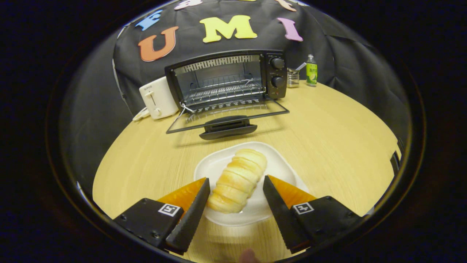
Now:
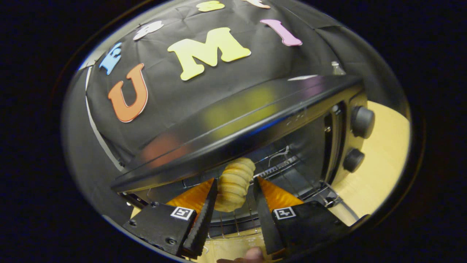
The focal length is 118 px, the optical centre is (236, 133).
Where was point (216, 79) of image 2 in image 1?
[226, 46]
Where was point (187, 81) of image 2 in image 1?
[206, 43]
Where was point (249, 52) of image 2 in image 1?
[255, 36]
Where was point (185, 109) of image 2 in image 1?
hidden
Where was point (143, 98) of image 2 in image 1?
[169, 47]
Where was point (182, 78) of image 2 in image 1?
[203, 41]
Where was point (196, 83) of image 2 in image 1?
[212, 45]
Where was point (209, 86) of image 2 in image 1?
[219, 50]
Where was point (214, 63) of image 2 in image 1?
[229, 37]
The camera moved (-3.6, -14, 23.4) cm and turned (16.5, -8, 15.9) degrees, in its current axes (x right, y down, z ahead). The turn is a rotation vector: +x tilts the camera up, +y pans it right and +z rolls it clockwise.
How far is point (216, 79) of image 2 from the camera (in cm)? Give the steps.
In image 1: (226, 46)
Lens distortion: too large to triangulate
Depth: about 42.9 cm
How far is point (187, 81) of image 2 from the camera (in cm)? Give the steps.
In image 1: (206, 43)
Lens distortion: too large to triangulate
Depth: about 41.1 cm
